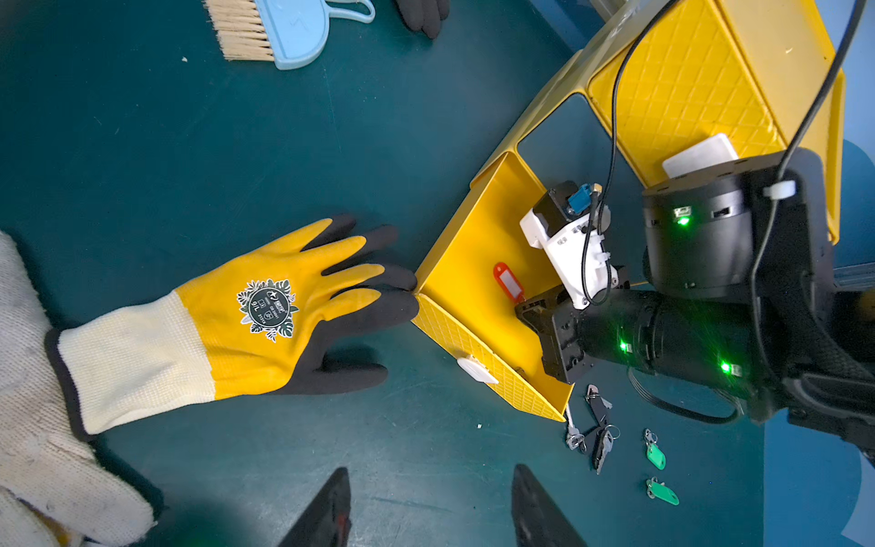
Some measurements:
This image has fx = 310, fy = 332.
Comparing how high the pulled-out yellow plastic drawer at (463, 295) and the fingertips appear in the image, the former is higher.
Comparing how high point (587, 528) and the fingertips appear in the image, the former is lower.
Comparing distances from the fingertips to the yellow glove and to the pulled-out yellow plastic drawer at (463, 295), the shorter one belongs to the yellow glove.
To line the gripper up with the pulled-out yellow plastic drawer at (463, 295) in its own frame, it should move 3.3 cm to the right and 6.1 cm down.
